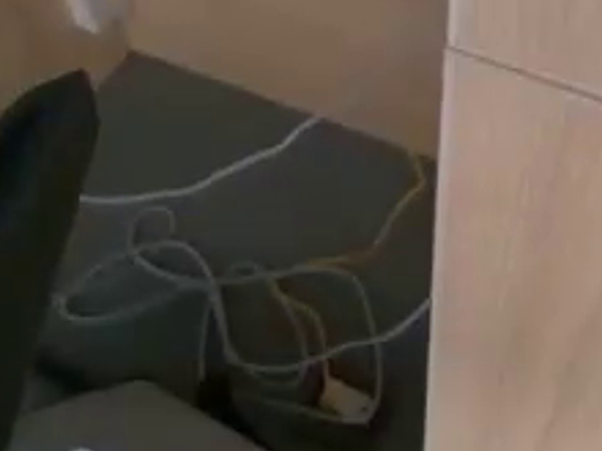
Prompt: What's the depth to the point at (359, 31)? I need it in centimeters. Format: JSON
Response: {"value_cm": 111}

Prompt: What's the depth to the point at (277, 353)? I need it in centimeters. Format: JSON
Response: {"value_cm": 114}

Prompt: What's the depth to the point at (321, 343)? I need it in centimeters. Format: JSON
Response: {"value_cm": 114}

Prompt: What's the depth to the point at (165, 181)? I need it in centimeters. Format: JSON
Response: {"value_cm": 127}

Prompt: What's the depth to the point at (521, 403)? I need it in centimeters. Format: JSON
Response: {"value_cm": 66}

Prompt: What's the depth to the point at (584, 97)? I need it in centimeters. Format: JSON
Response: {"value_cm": 38}

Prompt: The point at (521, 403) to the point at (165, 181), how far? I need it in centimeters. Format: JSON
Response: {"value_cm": 73}

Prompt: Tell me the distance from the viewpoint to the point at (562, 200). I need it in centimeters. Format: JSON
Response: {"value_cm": 45}

